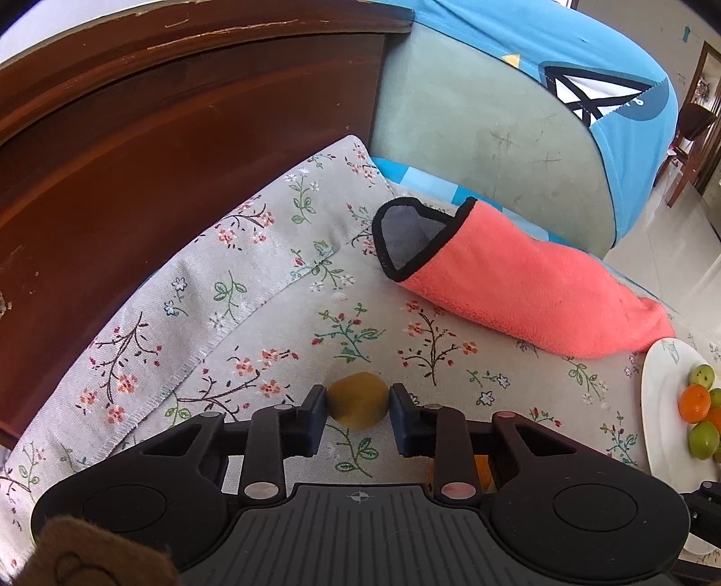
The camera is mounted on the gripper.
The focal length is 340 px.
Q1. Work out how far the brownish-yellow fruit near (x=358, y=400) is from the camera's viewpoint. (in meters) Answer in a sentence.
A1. Along the camera's viewing axis, the brownish-yellow fruit near (x=358, y=400) is 0.139 m out.

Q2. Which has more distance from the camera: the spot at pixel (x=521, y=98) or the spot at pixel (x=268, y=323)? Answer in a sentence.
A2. Out of the spot at pixel (x=268, y=323) and the spot at pixel (x=521, y=98), the one further from the camera is the spot at pixel (x=521, y=98).

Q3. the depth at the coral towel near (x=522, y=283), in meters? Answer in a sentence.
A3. The depth at the coral towel near (x=522, y=283) is 0.212 m.

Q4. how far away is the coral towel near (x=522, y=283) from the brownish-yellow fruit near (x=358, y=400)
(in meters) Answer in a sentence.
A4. The actual distance between the brownish-yellow fruit near (x=358, y=400) and the coral towel near (x=522, y=283) is close to 0.145 m.

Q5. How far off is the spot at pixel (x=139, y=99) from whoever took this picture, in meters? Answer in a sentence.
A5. The depth of the spot at pixel (x=139, y=99) is 0.109 m.

